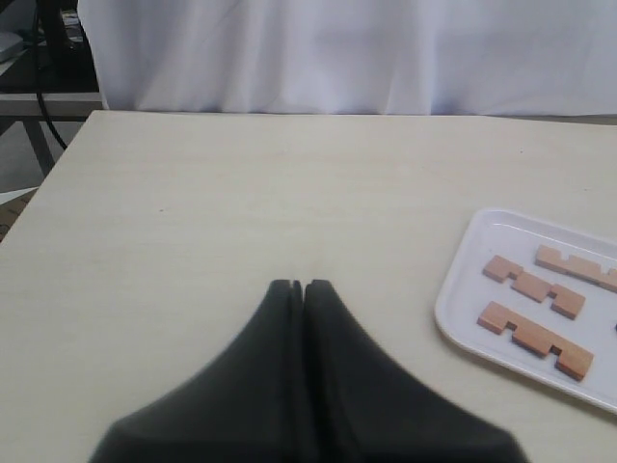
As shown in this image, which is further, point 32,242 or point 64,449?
point 32,242

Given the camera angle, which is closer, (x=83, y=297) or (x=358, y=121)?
(x=83, y=297)

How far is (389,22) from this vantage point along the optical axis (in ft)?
2.004

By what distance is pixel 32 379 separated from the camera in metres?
0.314

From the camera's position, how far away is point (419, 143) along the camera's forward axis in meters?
0.612

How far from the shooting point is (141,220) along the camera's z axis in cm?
46.2

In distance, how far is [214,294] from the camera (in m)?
0.379

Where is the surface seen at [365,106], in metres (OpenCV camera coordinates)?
(0.084, -0.148, 0.678)

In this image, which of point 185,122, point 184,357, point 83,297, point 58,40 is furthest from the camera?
point 58,40

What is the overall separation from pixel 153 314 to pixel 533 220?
0.352 m

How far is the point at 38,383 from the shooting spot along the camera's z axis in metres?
0.312

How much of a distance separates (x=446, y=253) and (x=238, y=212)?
0.203 meters

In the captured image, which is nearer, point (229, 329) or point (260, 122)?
point (229, 329)

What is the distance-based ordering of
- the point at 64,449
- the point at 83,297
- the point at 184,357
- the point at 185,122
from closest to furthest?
the point at 64,449
the point at 184,357
the point at 83,297
the point at 185,122

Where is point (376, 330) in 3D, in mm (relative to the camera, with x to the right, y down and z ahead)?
(51, 89, 351)

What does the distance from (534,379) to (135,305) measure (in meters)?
0.289

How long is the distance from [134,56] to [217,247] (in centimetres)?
35.3

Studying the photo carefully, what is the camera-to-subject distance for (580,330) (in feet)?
1.155

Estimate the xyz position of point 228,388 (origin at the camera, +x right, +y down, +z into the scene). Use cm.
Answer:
(-1.1, 2.5, 6.8)

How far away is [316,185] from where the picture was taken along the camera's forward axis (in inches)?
20.46

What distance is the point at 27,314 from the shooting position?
1.186ft

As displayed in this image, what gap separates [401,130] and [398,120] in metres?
0.035

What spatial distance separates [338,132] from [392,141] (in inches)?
2.84
